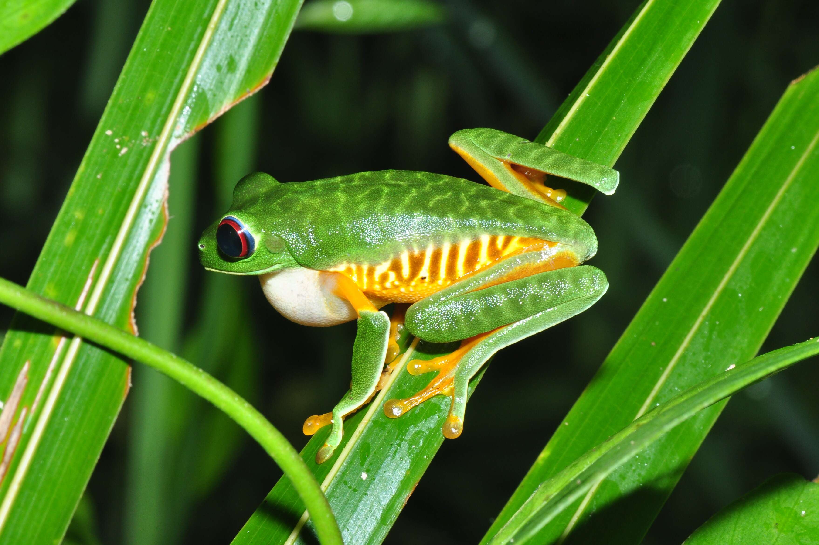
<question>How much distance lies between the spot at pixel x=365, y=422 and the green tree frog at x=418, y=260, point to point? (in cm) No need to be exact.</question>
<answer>2</answer>
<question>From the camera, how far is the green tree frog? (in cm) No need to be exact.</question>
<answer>10</answer>
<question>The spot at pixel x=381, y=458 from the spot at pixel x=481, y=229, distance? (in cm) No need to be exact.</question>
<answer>3</answer>
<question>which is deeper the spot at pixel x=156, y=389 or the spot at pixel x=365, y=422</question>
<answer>spot at pixel x=156, y=389</answer>
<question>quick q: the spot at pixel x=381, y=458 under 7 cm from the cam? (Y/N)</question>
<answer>N</answer>
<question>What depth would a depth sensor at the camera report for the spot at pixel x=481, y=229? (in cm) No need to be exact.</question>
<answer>10</answer>
